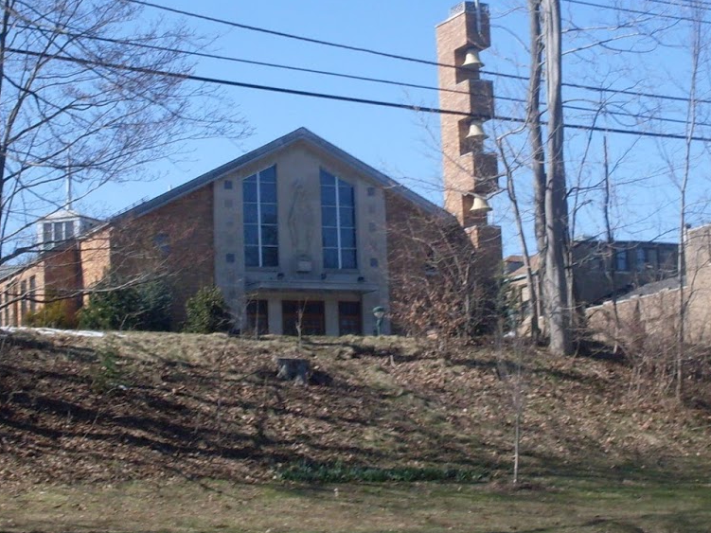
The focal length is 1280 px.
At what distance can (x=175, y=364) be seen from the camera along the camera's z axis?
62.2 ft

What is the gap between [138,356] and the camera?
19.1 m

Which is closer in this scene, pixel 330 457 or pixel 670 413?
pixel 330 457

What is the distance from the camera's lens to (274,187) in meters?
33.2

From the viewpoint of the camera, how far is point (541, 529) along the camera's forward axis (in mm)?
11791

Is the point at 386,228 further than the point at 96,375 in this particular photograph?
Yes

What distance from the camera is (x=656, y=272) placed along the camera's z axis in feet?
82.4

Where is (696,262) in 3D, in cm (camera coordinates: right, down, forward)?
(715, -8, 2673)

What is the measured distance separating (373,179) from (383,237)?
1.69 meters

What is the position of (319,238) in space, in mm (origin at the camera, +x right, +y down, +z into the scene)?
(-933, -748, 33343)

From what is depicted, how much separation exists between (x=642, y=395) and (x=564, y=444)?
9.94 feet

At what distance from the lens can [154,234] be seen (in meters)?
18.1

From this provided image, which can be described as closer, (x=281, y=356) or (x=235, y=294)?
(x=281, y=356)

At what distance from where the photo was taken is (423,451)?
16885mm

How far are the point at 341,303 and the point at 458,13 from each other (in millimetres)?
8231

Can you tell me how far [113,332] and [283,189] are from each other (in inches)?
521

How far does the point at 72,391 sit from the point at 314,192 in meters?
17.0

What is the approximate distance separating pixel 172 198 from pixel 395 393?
1409 centimetres

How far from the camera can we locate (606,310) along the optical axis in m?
24.6

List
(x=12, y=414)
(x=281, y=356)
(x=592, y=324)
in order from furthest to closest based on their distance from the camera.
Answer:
(x=592, y=324) > (x=281, y=356) > (x=12, y=414)

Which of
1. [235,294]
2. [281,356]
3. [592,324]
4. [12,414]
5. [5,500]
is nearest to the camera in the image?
[5,500]

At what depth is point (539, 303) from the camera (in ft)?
77.0

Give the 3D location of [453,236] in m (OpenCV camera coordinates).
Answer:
(1.81, -0.57, 23.74)
